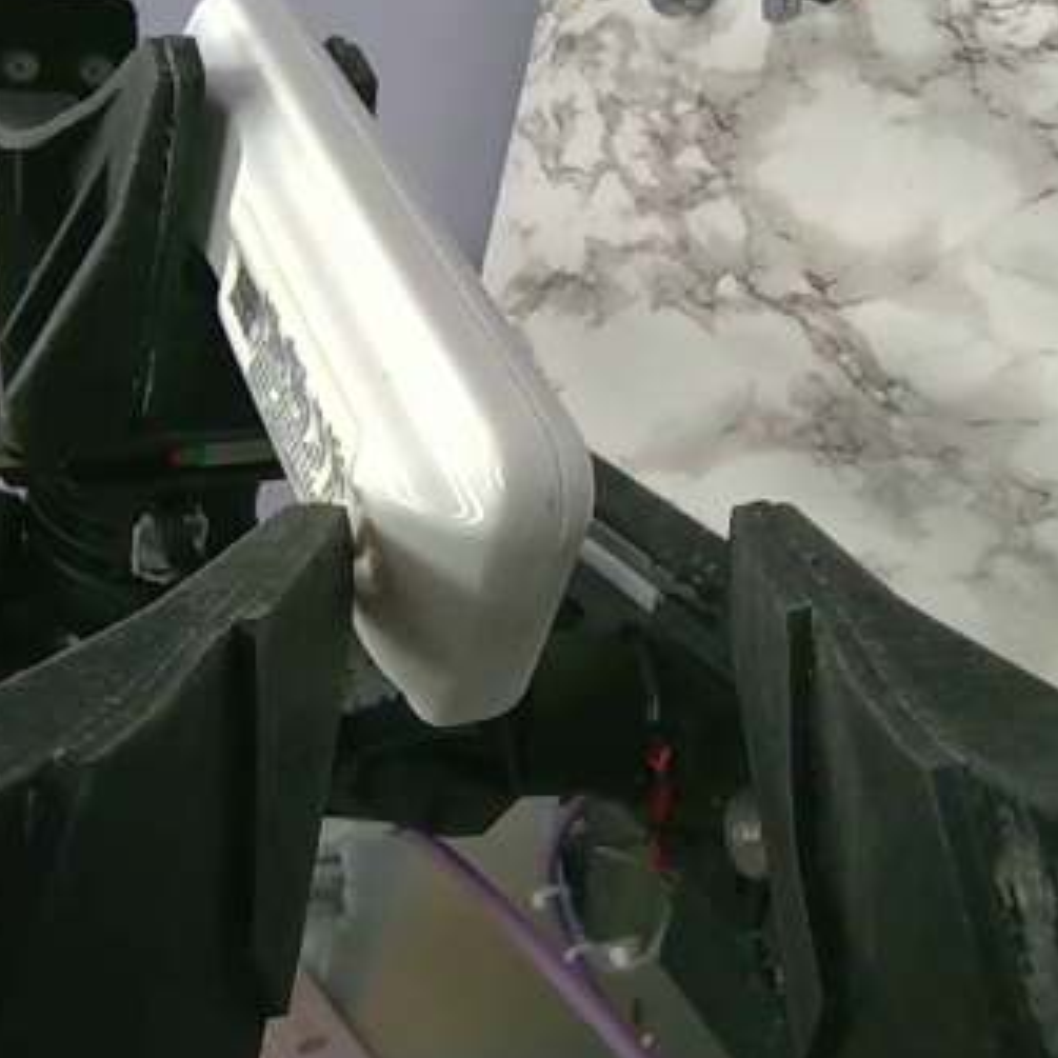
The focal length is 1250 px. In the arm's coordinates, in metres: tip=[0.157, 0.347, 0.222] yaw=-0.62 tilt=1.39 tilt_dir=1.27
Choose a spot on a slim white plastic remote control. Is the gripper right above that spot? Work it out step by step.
Slim white plastic remote control: pixel (405, 405)
Going straight down, the gripper lands at: (542, 536)
Offset right in the image ≈ 0.000 m
Offset up in the image ≈ 0.014 m
Image right, in the arm's axes = (cos(yaw), sin(yaw)) = (cos(-0.62), sin(-0.62)) = (0.814, -0.581)
Image up, in the arm's axes = (-sin(yaw), cos(yaw)) = (0.581, 0.814)
Move = offset right × image right + offset up × image up = 0.000 × (0.814, -0.581) + 0.014 × (0.581, 0.814) = (0.008, 0.011) m
Target = tip + move = (0.157, 0.347) + (0.008, 0.011) = (0.165, 0.358) m
Distance to move = √(0.008² + 0.011²) = 0.014 m
Lined up (within 0.02 m)? 0.014 < 0.02, so yes
